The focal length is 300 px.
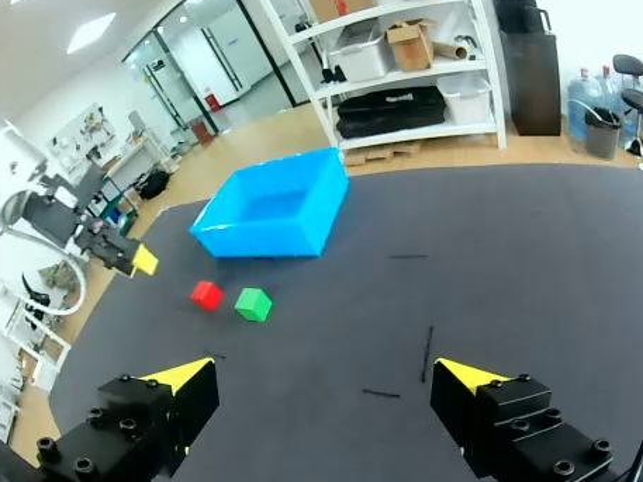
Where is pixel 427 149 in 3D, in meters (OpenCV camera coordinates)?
(0.674, -0.602, 1.785)

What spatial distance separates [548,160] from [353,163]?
1.276 meters

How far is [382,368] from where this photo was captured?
0.848 ft

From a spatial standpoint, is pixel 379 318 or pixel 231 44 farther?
pixel 231 44

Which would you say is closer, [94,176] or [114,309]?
[94,176]

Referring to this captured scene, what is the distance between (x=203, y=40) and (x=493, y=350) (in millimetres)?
4552

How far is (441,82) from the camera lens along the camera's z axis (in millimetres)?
1606

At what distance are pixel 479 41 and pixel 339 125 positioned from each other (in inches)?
43.77

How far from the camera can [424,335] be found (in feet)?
0.870

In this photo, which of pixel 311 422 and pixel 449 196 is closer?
pixel 311 422

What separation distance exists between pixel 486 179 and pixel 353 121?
5.424 ft

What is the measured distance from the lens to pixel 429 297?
29.3 cm

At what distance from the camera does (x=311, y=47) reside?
9.403 feet

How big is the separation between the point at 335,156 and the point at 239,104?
4048mm

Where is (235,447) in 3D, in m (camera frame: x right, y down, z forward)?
(-0.094, 0.215, 0.249)

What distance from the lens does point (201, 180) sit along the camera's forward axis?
3.062 meters

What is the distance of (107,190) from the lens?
11.706ft

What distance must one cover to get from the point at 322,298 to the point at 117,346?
43.4cm

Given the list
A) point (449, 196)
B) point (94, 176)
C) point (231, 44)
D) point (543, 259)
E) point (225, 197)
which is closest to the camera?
point (543, 259)

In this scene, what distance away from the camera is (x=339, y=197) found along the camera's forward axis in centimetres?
45.0

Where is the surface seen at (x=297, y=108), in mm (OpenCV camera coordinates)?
(-307, -1648, 3447)

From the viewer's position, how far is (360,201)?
0.454 metres

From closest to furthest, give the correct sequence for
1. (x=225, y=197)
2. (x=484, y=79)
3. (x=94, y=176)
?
1. (x=94, y=176)
2. (x=225, y=197)
3. (x=484, y=79)
